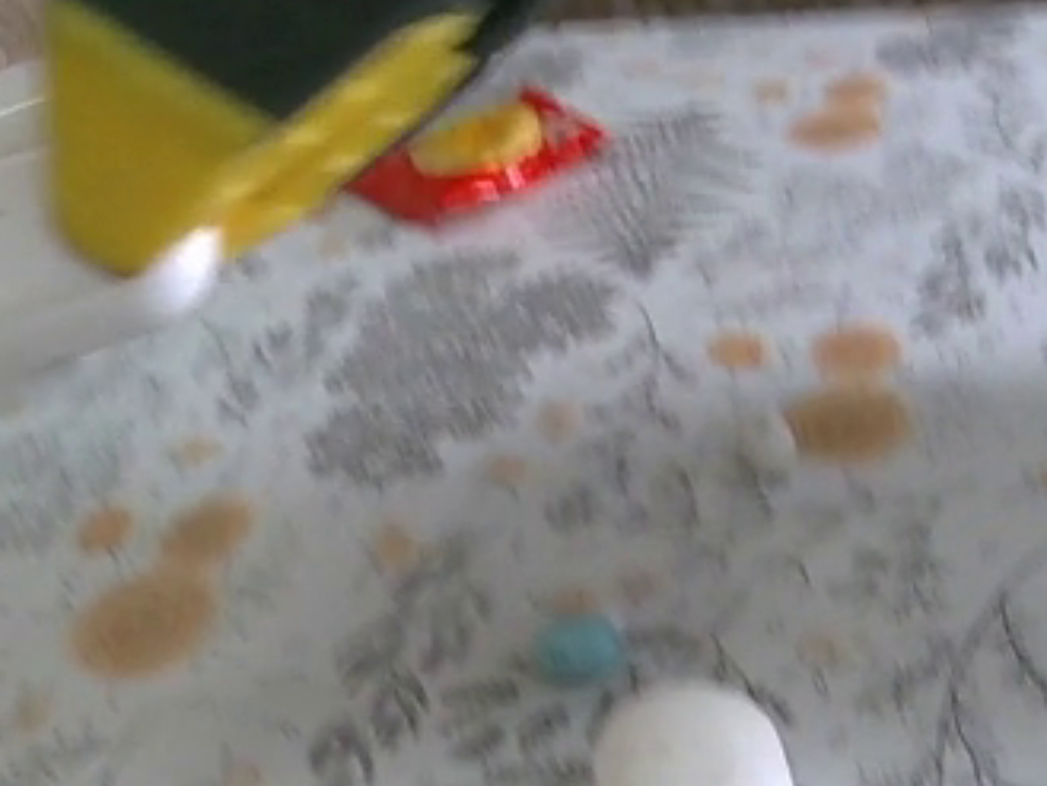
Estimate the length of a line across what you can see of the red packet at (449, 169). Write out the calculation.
Physical size ~ 10.3 cm
Endpoints: (370, 201), (580, 117)
Size in pixels = sqrt((580 - 370)**2 + (201 - 117)**2) = 226 px
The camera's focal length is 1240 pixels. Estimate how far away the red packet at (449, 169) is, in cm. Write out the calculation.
Depth = focal length * physical size / size in pixels = 1240 * 10.3 / 226 = 56.5 cm
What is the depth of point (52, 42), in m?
0.162
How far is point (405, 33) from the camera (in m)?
0.164
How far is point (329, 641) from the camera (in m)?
0.350
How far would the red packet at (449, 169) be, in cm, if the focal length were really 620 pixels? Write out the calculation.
Depth = focal length * physical size / size in pixels = 620 * 10.3 / 226 = 28.3 cm
